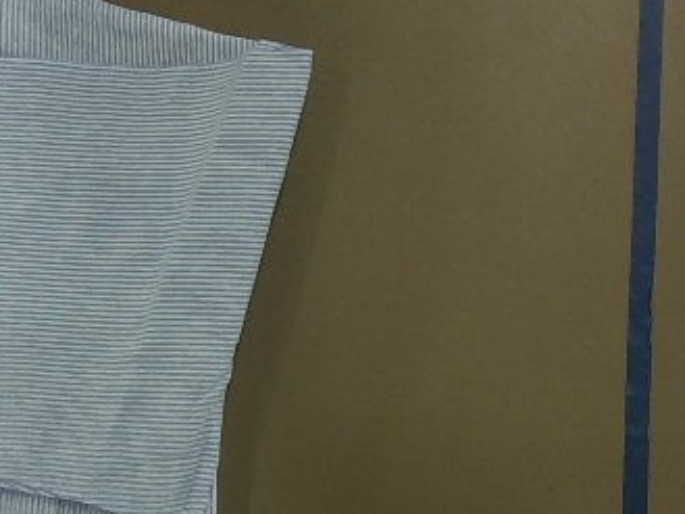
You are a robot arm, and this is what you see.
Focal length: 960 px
<question>is the camera less than 18 centimetres away from point x=5, y=259
Return a boolean.</question>
<answer>False</answer>
<question>Give me the depth of point x=671, y=252. No need to be exact.</question>
<answer>42 centimetres.</answer>
<question>distance from camera to point x=419, y=261? No need to be exact.</question>
<answer>42 centimetres.</answer>
<question>What's the z-distance of point x=103, y=75 from the camera? No need to be exact.</question>
<answer>44 centimetres.</answer>
<question>What's the z-distance of point x=92, y=240 from the camera? No need to be exact.</question>
<answer>43 centimetres.</answer>
<question>Point x=388, y=55 from point x=5, y=259, distance? No need to be exact.</question>
<answer>20 centimetres.</answer>
<question>What distance is point x=544, y=169 from the camera at? No need to be exact.</question>
<answer>43 centimetres.</answer>
